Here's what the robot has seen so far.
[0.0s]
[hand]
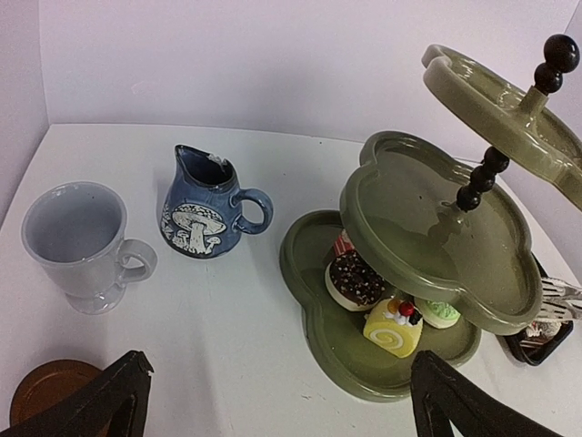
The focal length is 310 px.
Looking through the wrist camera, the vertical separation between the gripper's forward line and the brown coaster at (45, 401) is 0.115 meters down.
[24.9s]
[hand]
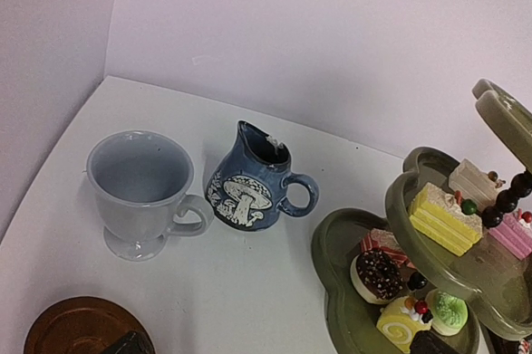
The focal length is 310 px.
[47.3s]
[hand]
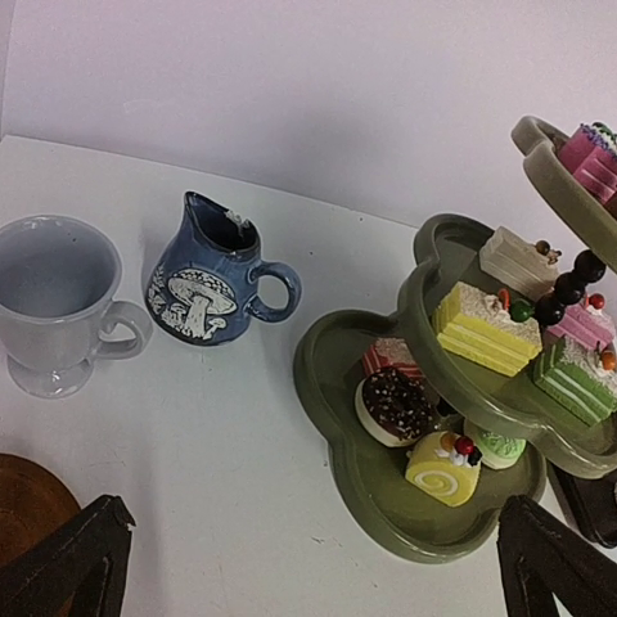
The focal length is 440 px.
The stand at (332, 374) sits 0.282 meters from the gripper's fingertips.
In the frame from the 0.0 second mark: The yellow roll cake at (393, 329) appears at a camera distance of 0.272 meters.
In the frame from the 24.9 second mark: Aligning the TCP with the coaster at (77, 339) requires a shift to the left.
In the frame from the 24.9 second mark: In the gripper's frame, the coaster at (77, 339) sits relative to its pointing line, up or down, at 0.096 meters down.
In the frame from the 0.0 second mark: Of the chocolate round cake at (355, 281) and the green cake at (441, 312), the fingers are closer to the chocolate round cake.
